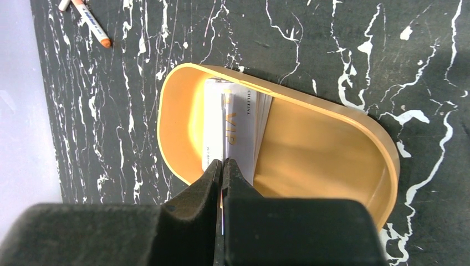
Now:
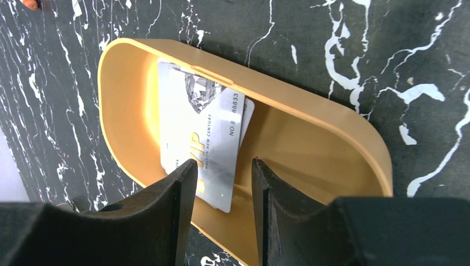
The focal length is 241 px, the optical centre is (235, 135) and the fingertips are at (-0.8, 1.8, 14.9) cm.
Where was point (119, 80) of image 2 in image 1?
[177, 96]
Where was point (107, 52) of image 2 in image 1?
[172, 74]
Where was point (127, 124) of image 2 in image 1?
[175, 137]
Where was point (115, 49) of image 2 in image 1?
[178, 72]
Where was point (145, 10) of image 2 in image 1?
[198, 50]
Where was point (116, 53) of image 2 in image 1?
[178, 75]
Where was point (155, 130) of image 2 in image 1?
[197, 138]
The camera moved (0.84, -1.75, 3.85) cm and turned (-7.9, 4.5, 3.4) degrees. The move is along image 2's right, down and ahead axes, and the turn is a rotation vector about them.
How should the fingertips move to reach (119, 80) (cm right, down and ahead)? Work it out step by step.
In image 1: (177, 96)
Lens distortion: small
With the camera's turn undone = (177, 96) rotated by (7.9, -4.5, -3.4) degrees = (151, 64)
Shift in x = 151 - 119 = 32 px
Pixels from centre = 151 - 235 = -84 px
Depth = (focal length * move right - pixels from centre * move ahead) / shift = (241 * 0.84 - (-84) * 3.85) / 32 = (202.44 - (-323.4)) / 32 = 525.84 / 32 = 16.4 cm
Right of the camera = (x - centre x) * depth / focal length = (119 - 235) * 16.4 / 241 = -7.9 cm
Down from the camera = (y - centre y) * depth / focal length = (80 - 135) * 16.4 / 241 = -3.7 cm
From the fingertips = (right, down, depth) - fingertips = (-7.9, -3.7, 16.4) - (-0.8, 1.8, 14.9) = (-7.1, -5.5, 1.5) cm
Is that point where the fingertips would close? no
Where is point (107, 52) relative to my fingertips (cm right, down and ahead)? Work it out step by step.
In image 1: (172, 74)
Lens distortion: small
With the camera's turn undone = (172, 74) rotated by (7.9, -4.5, -3.4) degrees = (143, 40)
Shift in x = 143 - 107 = 36 px
Pixels from centre = 143 - 235 = -92 px
Depth = (focal length * move right - pixels from centre * move ahead) / shift = (241 * 0.84 - (-92) * 3.85) / 36 = (202.44 - (-354.2)) / 36 = 556.64 / 36 = 15.5 cm
Right of the camera = (x - centre x) * depth / focal length = (107 - 235) * 15.5 / 241 = -8.2 cm
Down from the camera = (y - centre y) * depth / focal length = (52 - 135) * 15.5 / 241 = -5.3 cm
From the fingertips = (right, down, depth) - fingertips = (-8.2, -5.3, 15.5) - (-0.8, 1.8, 14.9) = (-7.4, -7.1, 0.6) cm
Is that point where the fingertips would close? no
